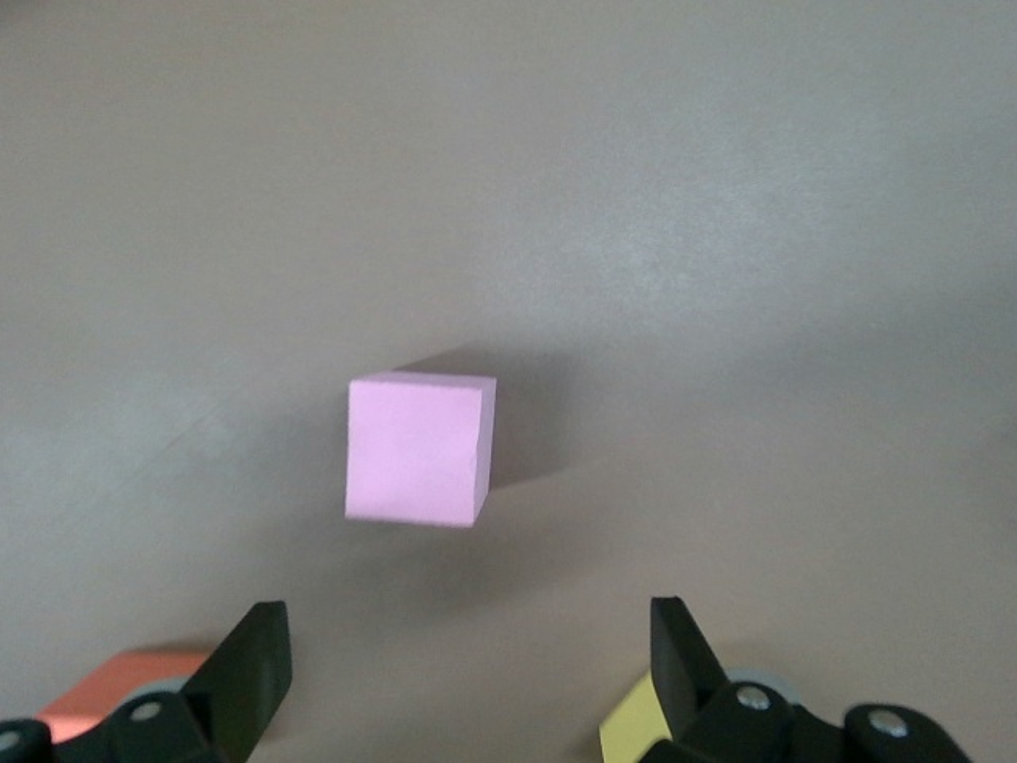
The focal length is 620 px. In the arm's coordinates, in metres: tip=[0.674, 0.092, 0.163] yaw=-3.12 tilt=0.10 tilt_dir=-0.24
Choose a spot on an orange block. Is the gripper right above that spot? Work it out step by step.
Orange block: pixel (100, 692)
Spot straight below the gripper: (520, 468)
Offset right in the picture ≈ -0.219 m
Offset up in the picture ≈ -0.113 m
Picture right, in the arm's axes = (cos(yaw), sin(yaw)) = (cos(-3.12), sin(-3.12)) = (-1.000, -0.022)
Picture up, in the arm's axes = (-sin(yaw), cos(yaw)) = (0.022, -1.000)
Move = offset right * picture right + offset up * picture up = -0.219 * (-1.000, -0.022) + (-0.113) * (0.022, -1.000) = (0.217, 0.118) m
Target = tip + move = (0.674, 0.092) + (0.217, 0.118) = (0.891, 0.210) m
Length of the move = sqrt(0.217^2 + 0.118^2) = 0.247 m
Lined up (within 0.02 m)? 0.247 >= 0.02, so no
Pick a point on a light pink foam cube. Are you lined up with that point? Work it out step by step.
Light pink foam cube: pixel (421, 428)
Spot straight below the gripper: (520, 468)
Offset right in the picture ≈ -0.036 m
Offset up in the picture ≈ 0.033 m
Picture right, in the arm's axes = (cos(yaw), sin(yaw)) = (cos(-3.12), sin(-3.12)) = (-1.000, -0.022)
Picture up, in the arm's axes = (-sin(yaw), cos(yaw)) = (0.022, -1.000)
Move = offset right * picture right + offset up * picture up = -0.036 * (-1.000, -0.022) + 0.033 * (0.022, -1.000) = (0.037, -0.032) m
Target = tip + move = (0.674, 0.092) + (0.037, -0.032) = (0.711, 0.060) m
Length of the move = sqrt(0.037^2 + (-0.032)^2) = 0.049 m
Lined up (within 0.02 m)? 0.049 >= 0.02, so no
